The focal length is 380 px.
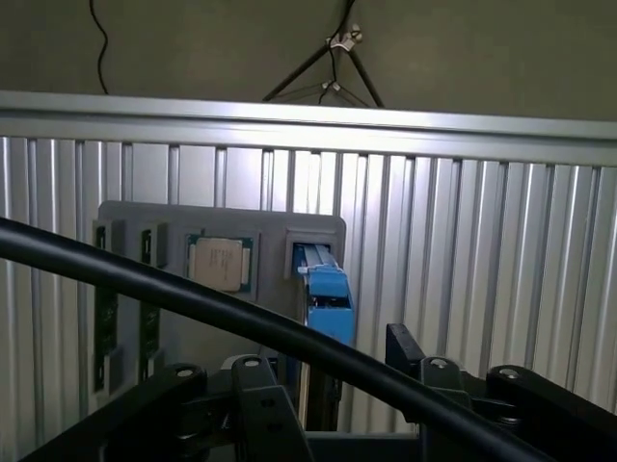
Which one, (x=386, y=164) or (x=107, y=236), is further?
(x=386, y=164)

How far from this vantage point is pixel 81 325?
1.080 feet

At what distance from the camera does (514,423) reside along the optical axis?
9.5 centimetres

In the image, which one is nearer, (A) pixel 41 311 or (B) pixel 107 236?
(B) pixel 107 236

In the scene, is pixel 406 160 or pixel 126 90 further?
pixel 126 90

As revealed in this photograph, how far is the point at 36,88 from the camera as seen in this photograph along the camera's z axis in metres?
1.132

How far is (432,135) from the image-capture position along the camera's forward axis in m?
0.319

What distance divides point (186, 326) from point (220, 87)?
97.9 centimetres

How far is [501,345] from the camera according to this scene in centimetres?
33.6

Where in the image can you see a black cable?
(146, 283)

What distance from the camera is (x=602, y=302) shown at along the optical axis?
33.4cm

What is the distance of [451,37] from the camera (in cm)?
115.1

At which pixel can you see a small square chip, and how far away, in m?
(220, 263), 0.302 m

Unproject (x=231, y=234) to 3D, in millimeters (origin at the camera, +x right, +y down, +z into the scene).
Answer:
(-62, -1, 310)

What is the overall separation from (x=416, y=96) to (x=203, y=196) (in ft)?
3.325

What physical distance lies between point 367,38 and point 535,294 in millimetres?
1038

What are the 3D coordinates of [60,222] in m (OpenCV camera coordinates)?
(-0.212, -0.011, 0.321)

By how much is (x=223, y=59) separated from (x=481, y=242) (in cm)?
104.6

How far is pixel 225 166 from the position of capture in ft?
1.048
